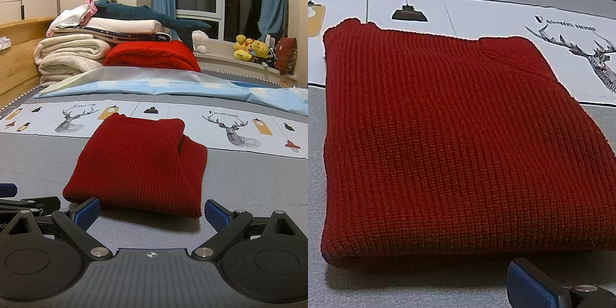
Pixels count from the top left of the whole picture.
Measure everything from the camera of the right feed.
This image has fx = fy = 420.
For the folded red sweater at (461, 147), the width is 9.1 inches.
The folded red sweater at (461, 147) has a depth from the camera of 12.4 inches.
